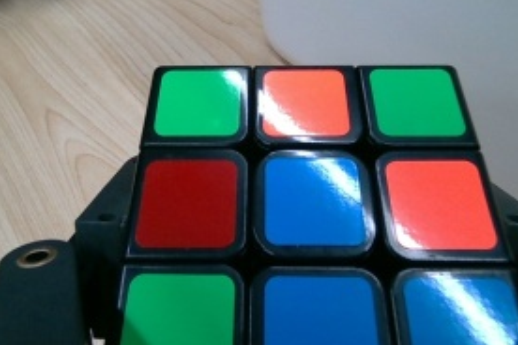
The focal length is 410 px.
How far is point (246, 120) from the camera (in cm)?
7.7
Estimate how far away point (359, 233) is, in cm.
6.6
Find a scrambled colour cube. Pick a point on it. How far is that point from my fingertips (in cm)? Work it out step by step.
Where the fingertips would meet: pixel (290, 188), depth ~ 11.2 cm
Scrambled colour cube: pixel (310, 222), depth ~ 6.7 cm
Forward = object depth - fingertip depth = 6.7 - 11.2 = -4.5 cm
Right of the fingertips ~ 0.0 cm
Down from the fingertips ~ 0.3 cm
Distance = sqrt(forward**2 + right**2 + down**2) = sqrt((-4.5)**2 + 0.0**2 + 0.3**2) = 4.5 cm
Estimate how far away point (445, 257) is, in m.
0.063
